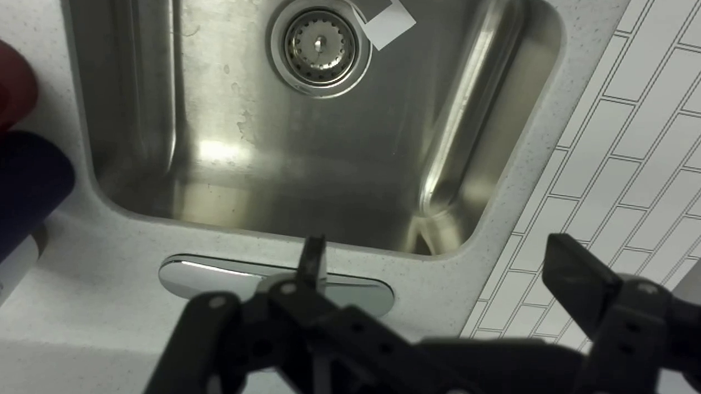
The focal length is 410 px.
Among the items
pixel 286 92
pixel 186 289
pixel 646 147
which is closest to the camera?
pixel 646 147

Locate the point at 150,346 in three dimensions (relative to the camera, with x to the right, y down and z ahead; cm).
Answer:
(-24.6, 18.5, 50.4)

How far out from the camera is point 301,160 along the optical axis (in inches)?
20.89

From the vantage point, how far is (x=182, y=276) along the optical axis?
43.2 cm

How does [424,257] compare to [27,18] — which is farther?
[424,257]

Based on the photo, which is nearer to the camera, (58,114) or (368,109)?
(58,114)

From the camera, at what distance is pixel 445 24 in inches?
17.60

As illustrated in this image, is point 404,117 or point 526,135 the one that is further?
point 404,117

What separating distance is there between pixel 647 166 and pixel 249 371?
16.18 inches

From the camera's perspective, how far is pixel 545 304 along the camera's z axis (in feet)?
1.568

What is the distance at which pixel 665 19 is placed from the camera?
1.007 ft

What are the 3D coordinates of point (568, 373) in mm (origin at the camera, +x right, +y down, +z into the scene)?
(46, 37, 86)

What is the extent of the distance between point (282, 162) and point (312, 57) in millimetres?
136

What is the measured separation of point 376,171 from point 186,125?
0.245 meters

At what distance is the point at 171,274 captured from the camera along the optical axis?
0.431m

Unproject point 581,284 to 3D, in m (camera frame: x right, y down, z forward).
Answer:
(0.075, 0.029, 0.132)

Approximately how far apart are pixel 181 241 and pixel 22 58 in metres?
0.199

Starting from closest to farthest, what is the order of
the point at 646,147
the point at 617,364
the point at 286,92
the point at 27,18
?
the point at 617,364 → the point at 27,18 → the point at 646,147 → the point at 286,92

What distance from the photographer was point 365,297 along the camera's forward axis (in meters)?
0.457

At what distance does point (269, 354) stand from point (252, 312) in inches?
0.55

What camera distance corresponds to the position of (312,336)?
0.095m

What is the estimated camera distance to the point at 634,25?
30.9cm

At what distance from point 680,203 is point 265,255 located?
0.422 meters
